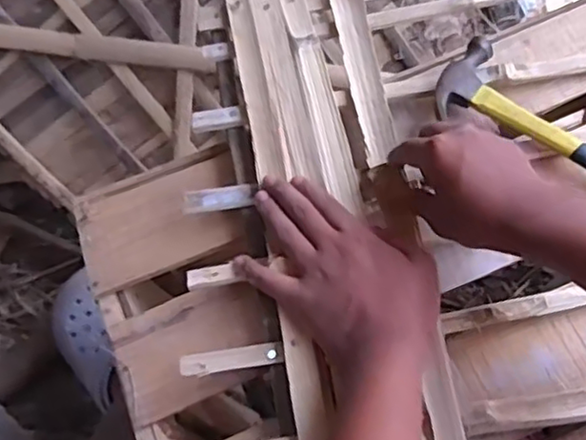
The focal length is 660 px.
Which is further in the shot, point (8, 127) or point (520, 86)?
point (8, 127)

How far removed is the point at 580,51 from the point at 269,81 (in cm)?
29.2

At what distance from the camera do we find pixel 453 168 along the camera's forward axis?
447mm

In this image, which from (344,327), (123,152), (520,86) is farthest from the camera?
(123,152)

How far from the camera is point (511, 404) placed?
0.473 m

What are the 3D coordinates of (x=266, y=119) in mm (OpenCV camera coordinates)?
(-20, -87, 593)

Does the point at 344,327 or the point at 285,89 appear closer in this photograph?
the point at 344,327

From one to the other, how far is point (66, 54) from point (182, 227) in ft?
1.379

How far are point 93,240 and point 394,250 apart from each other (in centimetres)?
27.6

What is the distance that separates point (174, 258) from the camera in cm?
59.7

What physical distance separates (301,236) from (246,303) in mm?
84

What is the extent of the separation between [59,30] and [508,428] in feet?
2.441

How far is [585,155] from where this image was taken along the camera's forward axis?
520mm

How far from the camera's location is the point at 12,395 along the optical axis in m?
0.897

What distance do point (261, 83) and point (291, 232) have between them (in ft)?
0.528

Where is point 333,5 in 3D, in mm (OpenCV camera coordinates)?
(42, -203, 637)

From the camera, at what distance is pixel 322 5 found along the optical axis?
2.125ft

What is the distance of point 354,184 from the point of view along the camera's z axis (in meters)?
0.559

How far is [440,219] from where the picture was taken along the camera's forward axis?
0.467m

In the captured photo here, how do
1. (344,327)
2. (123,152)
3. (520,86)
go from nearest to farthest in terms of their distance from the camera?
(344,327) < (520,86) < (123,152)

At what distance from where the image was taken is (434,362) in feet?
1.564

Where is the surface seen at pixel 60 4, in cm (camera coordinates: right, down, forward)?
(-28.5, -27.1, 90.8)

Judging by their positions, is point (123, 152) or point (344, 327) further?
point (123, 152)
